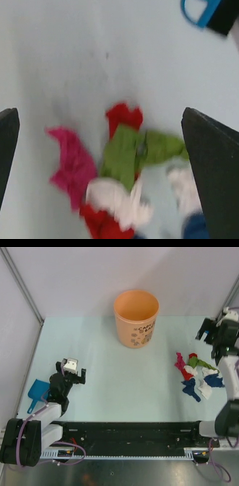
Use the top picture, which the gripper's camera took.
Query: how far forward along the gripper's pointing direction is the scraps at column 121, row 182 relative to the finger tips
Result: 3.7 centimeters
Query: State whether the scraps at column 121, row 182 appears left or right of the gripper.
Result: right
